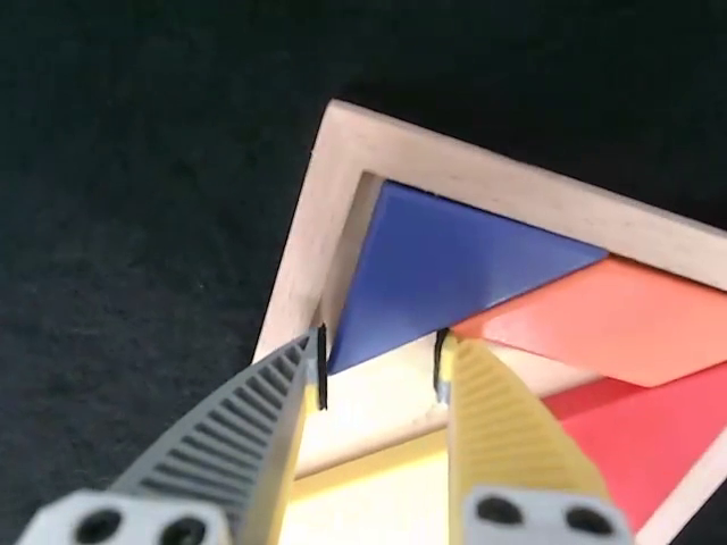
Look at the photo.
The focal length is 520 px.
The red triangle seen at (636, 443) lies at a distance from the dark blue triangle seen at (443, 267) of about 7.3 cm.
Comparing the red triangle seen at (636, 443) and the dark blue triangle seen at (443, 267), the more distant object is the red triangle.
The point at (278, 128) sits 10.3 cm from the camera.
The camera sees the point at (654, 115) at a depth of 10.0 cm.
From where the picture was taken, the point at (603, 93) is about 9.8 cm away.
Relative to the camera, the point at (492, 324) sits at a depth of 11.7 cm.
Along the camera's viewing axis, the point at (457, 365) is 11.2 cm out.
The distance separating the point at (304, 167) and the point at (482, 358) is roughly 5.6 cm.
